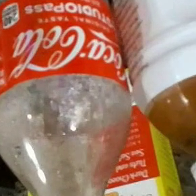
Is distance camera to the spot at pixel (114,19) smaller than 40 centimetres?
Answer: yep
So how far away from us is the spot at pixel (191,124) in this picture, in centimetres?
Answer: 22.7 centimetres
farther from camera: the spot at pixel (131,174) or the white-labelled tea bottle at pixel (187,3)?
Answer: the spot at pixel (131,174)
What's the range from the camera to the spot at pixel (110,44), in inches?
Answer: 9.8 inches
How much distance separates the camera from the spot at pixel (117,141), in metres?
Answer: 0.236 metres
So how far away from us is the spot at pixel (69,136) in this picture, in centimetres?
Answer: 22.3 centimetres
